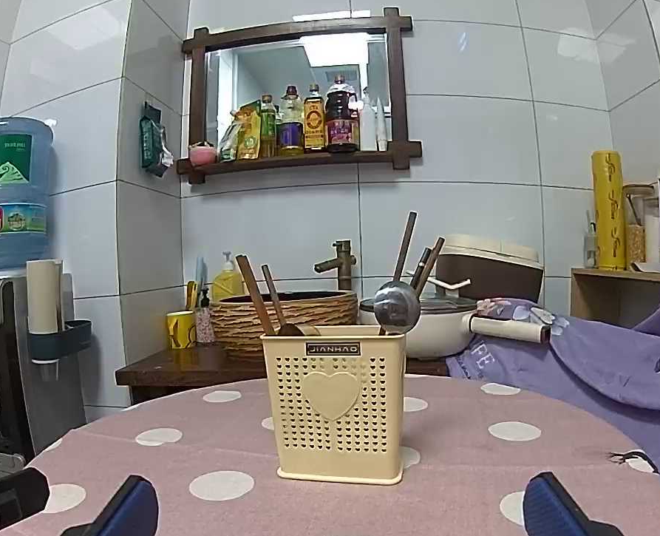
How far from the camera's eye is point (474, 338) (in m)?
0.97

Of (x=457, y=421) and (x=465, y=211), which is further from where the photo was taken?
(x=465, y=211)

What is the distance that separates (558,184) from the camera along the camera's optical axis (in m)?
1.35

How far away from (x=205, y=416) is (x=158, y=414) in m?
0.09

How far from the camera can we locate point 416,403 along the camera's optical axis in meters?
0.69

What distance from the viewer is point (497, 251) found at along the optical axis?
1162 millimetres

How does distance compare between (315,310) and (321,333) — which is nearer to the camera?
(321,333)

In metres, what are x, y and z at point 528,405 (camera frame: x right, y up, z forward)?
(0.308, -0.203, 0.630)

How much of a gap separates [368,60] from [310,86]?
21.5 centimetres

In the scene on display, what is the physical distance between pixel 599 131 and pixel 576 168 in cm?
18.6

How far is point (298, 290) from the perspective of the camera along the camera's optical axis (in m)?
1.44

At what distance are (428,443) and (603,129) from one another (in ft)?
4.48

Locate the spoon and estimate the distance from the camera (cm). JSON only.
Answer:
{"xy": [397, 309], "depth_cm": 42.3}

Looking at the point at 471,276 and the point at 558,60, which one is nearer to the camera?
the point at 471,276

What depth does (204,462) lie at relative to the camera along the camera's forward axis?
19.15 inches

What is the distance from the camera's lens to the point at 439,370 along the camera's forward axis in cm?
93.4

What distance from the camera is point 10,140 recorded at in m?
0.89

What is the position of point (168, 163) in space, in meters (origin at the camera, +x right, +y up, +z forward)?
(-0.459, 0.312, 1.236)
